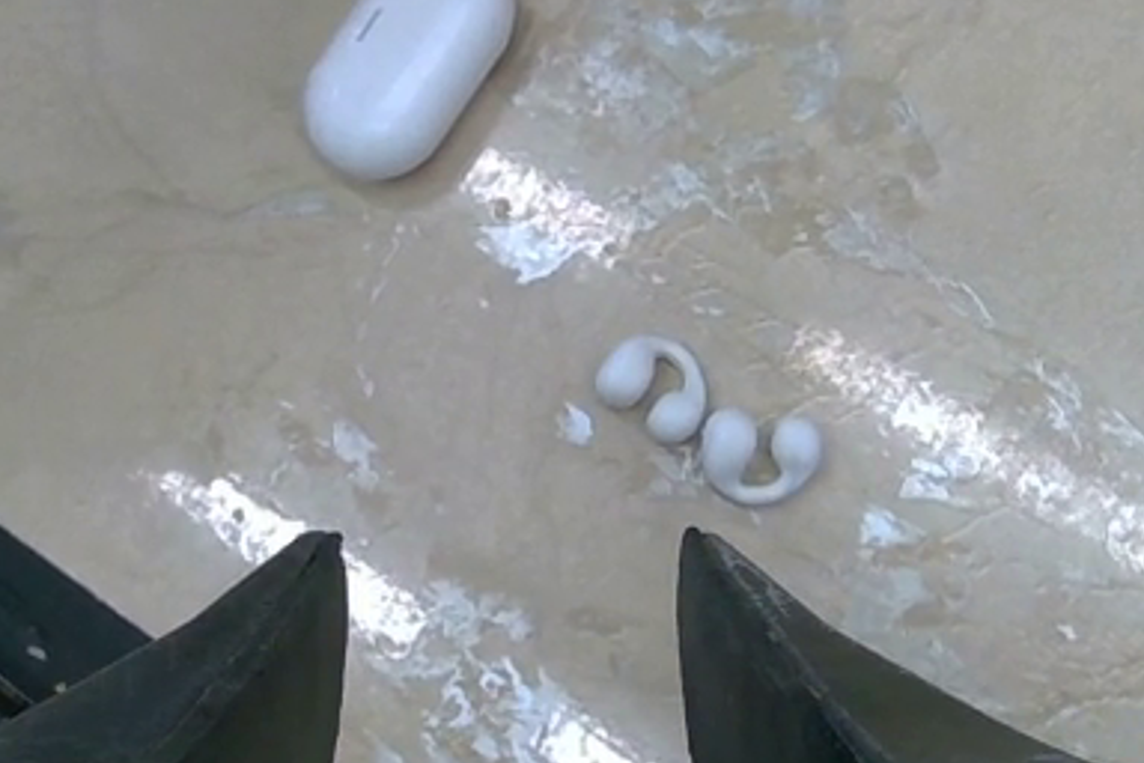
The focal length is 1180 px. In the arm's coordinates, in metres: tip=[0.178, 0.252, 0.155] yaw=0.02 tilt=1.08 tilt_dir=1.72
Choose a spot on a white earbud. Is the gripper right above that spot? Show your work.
White earbud: at (624, 382)
Spot straight below the gripper: (653, 596)
Gap right in the image ≈ -0.004 m
Gap up in the image ≈ 0.050 m
Image right, in the arm's axes = (cos(yaw), sin(yaw)) = (cos(0.02), sin(0.02)) = (1.000, 0.020)
Image up, in the arm's axes = (-sin(yaw), cos(yaw)) = (-0.020, 1.000)
Move = gap right * image right + gap up * image up = -0.004 * (1.000, 0.020) + 0.050 * (-0.020, 1.000) = (-0.005, 0.050) m
Goal = tip + move = (0.178, 0.252) + (-0.005, 0.050) = (0.173, 0.302) m
Distance to move = sqrt((-0.005)^2 + 0.050^2) = 0.050 m
Lined up (within 0.02 m)? 0.050 >= 0.02, so no
